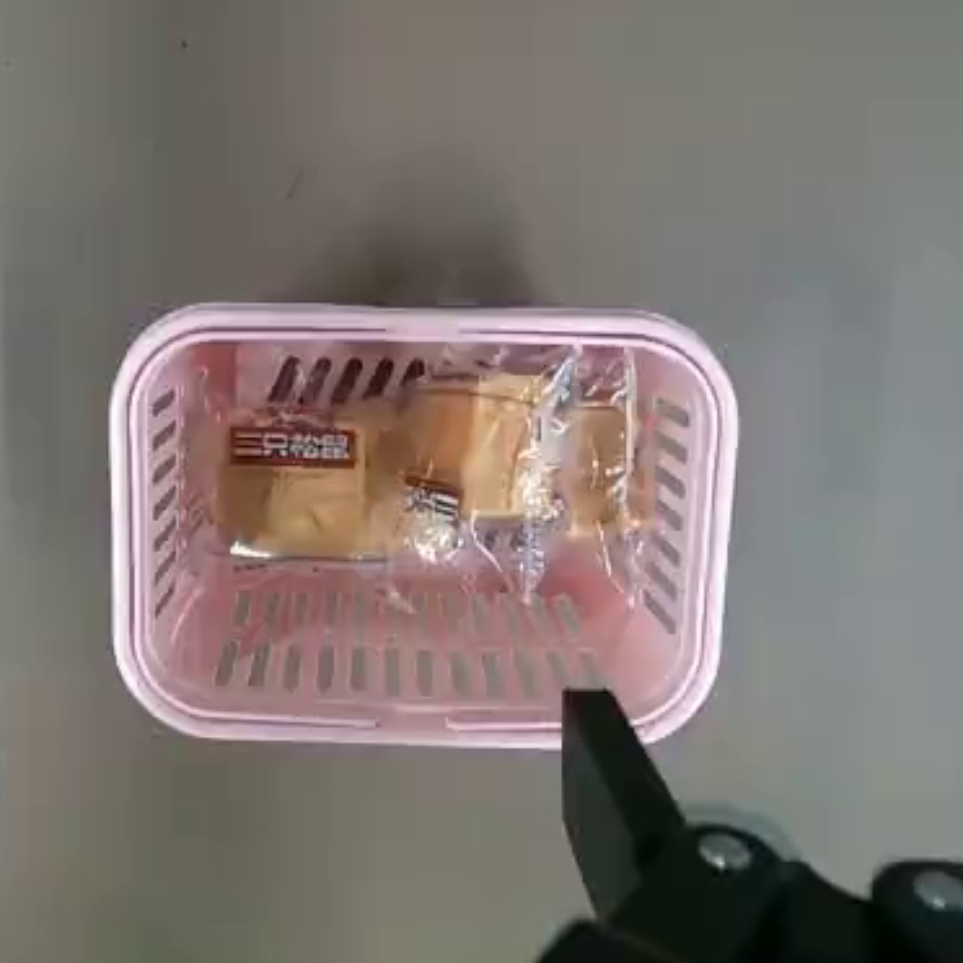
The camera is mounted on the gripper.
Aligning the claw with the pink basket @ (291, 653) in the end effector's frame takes 0.017m to the left and 0.144m down.
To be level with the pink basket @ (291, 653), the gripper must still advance 0.349m.
